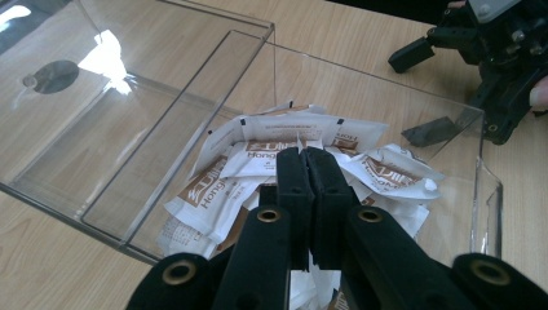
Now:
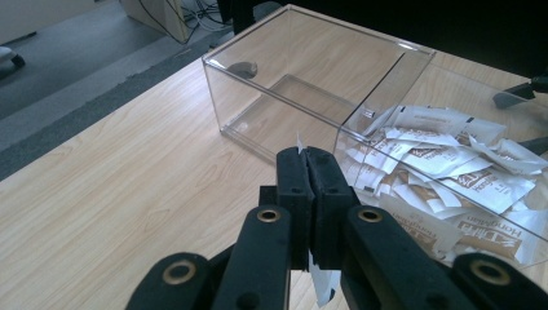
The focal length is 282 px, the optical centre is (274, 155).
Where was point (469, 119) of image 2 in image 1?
[339, 121]
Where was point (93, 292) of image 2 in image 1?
out of view
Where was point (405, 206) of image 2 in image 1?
hidden
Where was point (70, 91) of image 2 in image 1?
out of view
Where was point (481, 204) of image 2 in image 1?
hidden
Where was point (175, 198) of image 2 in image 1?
out of view
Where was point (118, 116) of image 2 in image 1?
out of view
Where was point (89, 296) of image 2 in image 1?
out of view
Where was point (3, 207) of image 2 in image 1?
out of view
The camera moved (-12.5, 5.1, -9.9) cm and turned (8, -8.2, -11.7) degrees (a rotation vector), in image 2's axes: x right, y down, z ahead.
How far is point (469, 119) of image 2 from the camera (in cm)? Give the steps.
Match in image 1: (339, 121)
Lens distortion: small
Without the rotation = (339, 121) rotated by (-8, 8.2, 11.7) degrees = (385, 178)
Disparity in x = 385 − 469 = -84 px
Pixels from centre = 385 − 274 = 111 px
Depth = (focal length × move right − pixels from centre × move ahead) ÷ disparity = (282 × (-12.5) − 111 × (-9.9)) ÷ (-84) = (-3525 − (-1098.9)) ÷ (-84) = -2426.1 ÷ (-84) = 28.9 cm
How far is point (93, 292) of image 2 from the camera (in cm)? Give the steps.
Match in image 1: out of view, so can't triangulate
Depth by eye ≈ 25.0 cm
